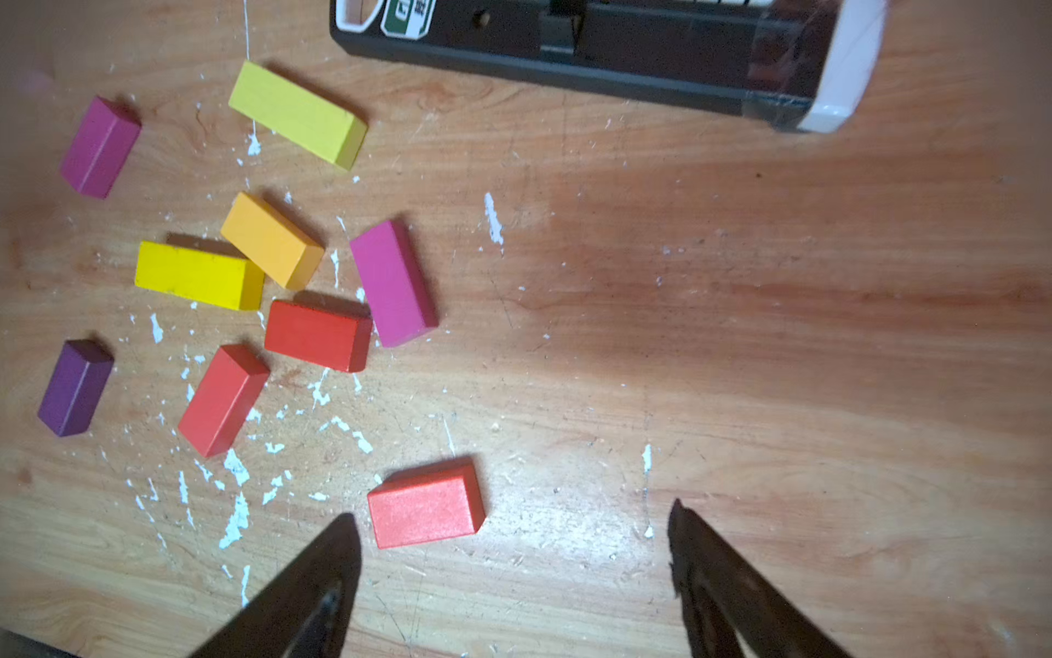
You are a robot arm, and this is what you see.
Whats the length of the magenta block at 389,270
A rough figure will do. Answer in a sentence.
The physical length of the magenta block at 389,270 comes to roughly 6 cm.
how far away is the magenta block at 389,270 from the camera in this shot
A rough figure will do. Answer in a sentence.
The picture puts the magenta block at 389,270 at a depth of 20 cm.
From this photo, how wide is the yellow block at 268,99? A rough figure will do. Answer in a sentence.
From the image, the width of the yellow block at 268,99 is estimated at 3 cm.
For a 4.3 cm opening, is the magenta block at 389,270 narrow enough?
Yep
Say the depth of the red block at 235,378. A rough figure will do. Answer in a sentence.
The z-distance from the camera to the red block at 235,378 is 22 cm.
